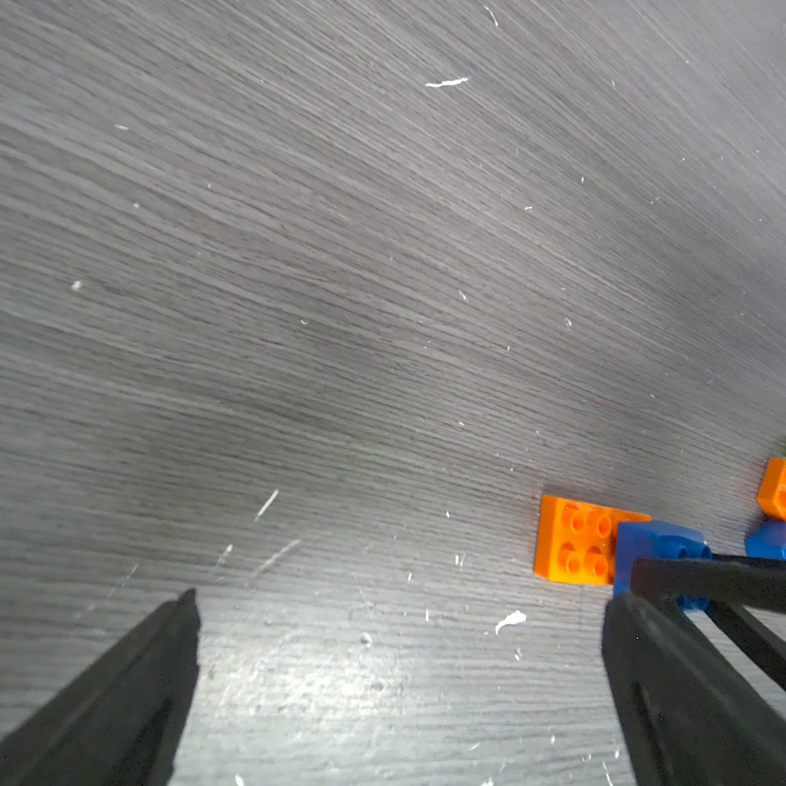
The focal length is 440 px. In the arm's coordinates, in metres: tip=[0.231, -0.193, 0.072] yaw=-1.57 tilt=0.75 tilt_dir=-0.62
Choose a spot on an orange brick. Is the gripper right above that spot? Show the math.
Orange brick: pixel (576, 542)
Going straight down, the gripper lands at: (304, 560)
Offset right in the picture ≈ 0.118 m
Offset up in the picture ≈ -0.004 m
Picture right, in the arm's axes = (cos(yaw), sin(yaw)) = (cos(-1.57), sin(-1.57)) = (0.001, -1.000)
Picture up, in the arm's axes = (-sin(yaw), cos(yaw)) = (1.000, 0.001)
Move = offset right * picture right + offset up * picture up = 0.118 * (0.001, -1.000) + (-0.004) * (1.000, 0.001) = (-0.004, -0.118) m
Target = tip + move = (0.231, -0.193) + (-0.004, -0.118) = (0.227, -0.311) m
Distance to move = sqrt((-0.004)^2 + (-0.118)^2) = 0.118 m
Lined up (within 0.02 m)? 0.118 >= 0.02, so no
